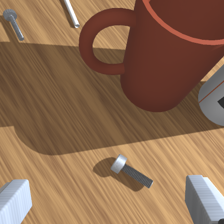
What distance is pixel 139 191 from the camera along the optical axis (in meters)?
0.19

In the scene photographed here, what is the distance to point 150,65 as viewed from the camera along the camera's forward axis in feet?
0.48

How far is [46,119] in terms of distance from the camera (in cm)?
20.3

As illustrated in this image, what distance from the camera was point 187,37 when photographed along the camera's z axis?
113mm

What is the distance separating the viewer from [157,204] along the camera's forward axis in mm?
184

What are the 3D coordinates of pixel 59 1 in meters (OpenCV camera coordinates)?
(-0.057, -0.122, 0.250)

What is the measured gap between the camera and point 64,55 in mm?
227

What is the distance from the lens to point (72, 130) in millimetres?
201

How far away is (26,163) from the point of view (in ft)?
0.62

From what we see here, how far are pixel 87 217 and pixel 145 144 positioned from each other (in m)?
0.08

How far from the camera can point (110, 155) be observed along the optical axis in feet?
0.64

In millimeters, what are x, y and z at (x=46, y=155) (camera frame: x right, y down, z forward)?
(-56, 37, 192)

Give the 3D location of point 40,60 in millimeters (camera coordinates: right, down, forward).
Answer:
(-69, -50, 223)
